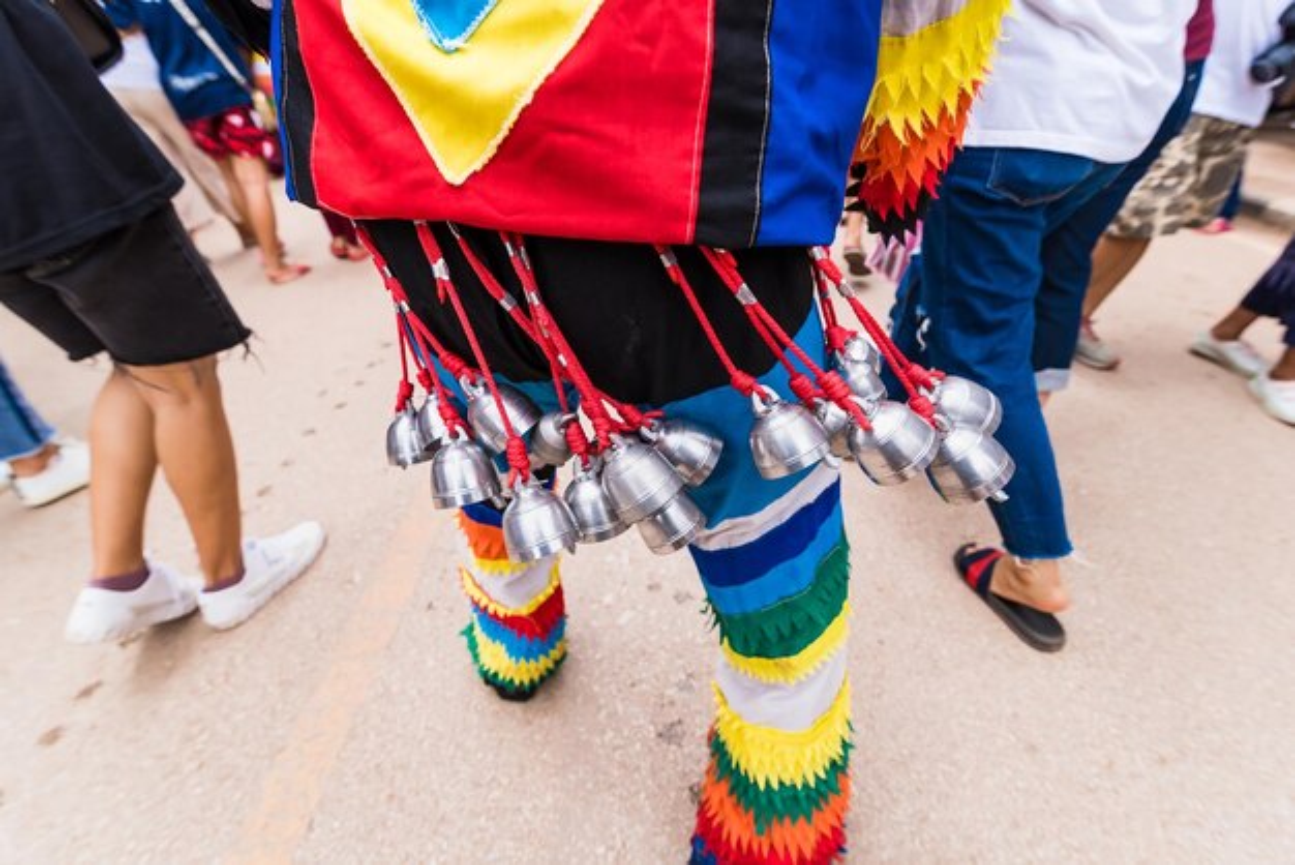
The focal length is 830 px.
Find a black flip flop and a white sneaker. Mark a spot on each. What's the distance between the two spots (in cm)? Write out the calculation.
Black flip flop: at (1008, 609), depth ≈ 133.2 cm
White sneaker: at (131, 607), depth ≈ 131.7 cm
Difference across the image ≈ 139.6 cm
Depth difference = 133.2 - 131.7 = 1.5 cm
Straight-line distance = √(difference across the image² + depth difference²) = √(139.6² + 1.5²) = 139.6 cm
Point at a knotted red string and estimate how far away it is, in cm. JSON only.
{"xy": [476, 350], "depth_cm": 69.7}
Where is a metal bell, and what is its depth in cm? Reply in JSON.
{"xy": [971, 466], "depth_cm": 71.0}
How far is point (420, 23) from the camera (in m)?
0.595
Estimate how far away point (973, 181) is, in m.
1.028
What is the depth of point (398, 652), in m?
1.373
